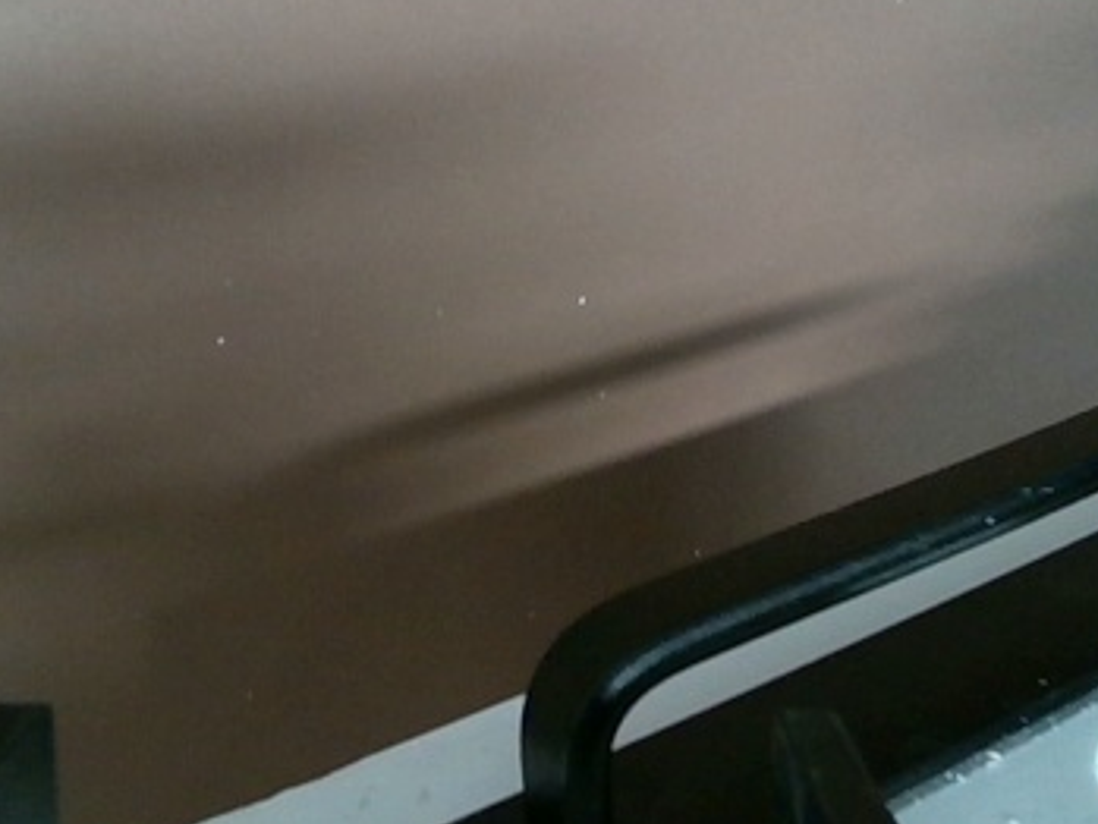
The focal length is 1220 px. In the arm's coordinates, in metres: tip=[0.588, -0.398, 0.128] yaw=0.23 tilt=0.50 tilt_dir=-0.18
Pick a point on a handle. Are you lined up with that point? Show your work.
Handle: at (747, 592)
Where the gripper would land: (184, 404)
Offset right in the image ≈ 0.047 m
Offset up in the image ≈ 0.013 m (measured parallel to the ground, though from here the point appears below the landing spot)
Image right, in the arm's axes = (cos(yaw), sin(yaw)) = (cos(0.23), sin(0.23)) = (0.974, 0.228)
Image up, in the arm's axes = (-sin(yaw), cos(yaw)) = (-0.228, 0.974)
Move = offset right × image right + offset up × image up = 0.047 × (0.974, 0.228) + 0.013 × (-0.228, 0.974) = (0.043, 0.023) m
New position = tip + move = (0.588, -0.398) + (0.043, 0.023) = (0.631, -0.375) m
Distance to move = √(0.043² + 0.023²) = 0.049 m
Lined up (within 0.02 m)? 0.049 ≥ 0.02, so no
